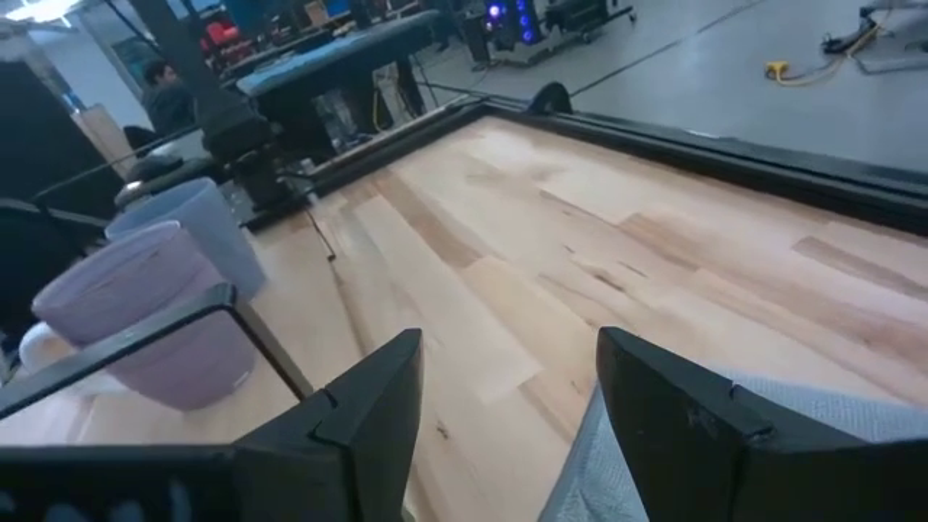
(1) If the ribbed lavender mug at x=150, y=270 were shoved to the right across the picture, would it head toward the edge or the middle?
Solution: The middle
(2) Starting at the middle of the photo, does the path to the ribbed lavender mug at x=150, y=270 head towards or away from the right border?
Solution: Away from
